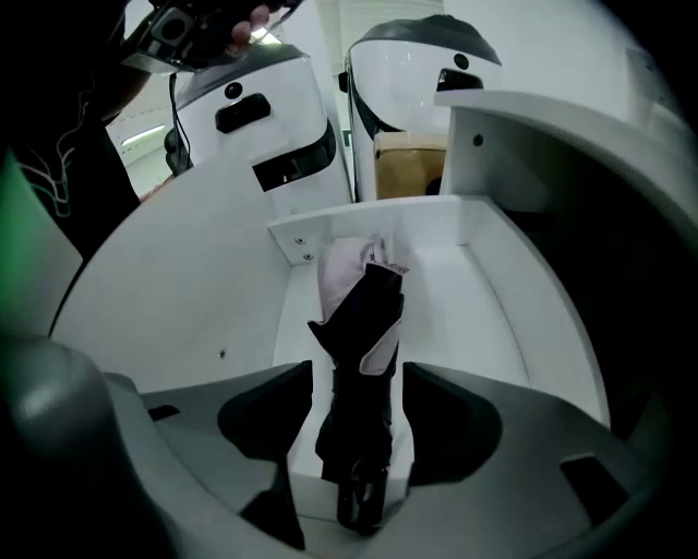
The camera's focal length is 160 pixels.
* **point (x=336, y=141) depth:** 0.471 metres
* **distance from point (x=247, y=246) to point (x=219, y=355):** 0.116 metres
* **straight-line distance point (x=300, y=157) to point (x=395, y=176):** 0.329 metres
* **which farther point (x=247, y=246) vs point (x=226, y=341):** Point (x=247, y=246)
